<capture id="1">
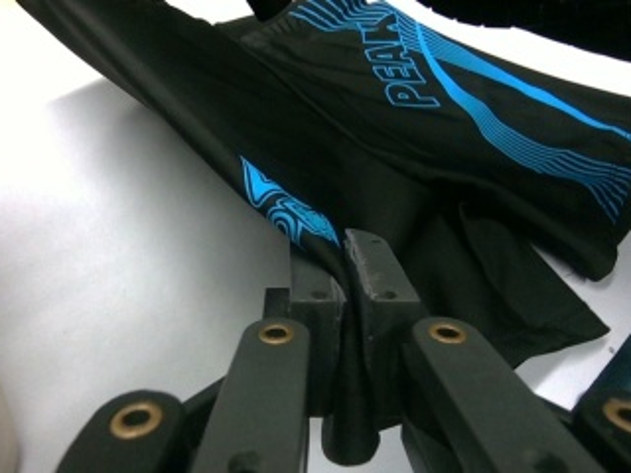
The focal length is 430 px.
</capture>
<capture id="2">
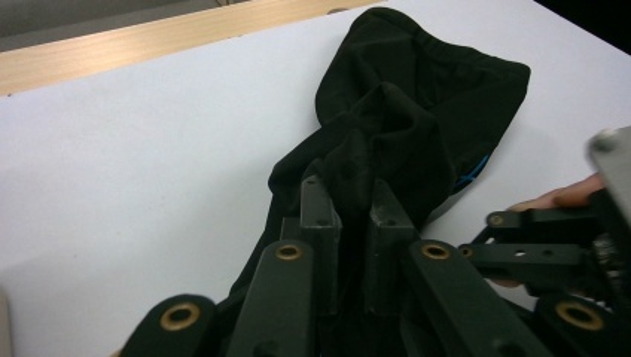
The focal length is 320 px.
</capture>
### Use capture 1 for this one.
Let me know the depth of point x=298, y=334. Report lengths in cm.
It's roughly 7.3 cm from the lens.

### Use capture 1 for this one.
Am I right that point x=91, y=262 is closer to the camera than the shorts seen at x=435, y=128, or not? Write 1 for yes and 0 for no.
1

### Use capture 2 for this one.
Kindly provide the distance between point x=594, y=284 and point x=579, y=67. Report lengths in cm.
About 34.9 cm.

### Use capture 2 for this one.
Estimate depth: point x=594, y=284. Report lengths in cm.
12.9 cm or so.

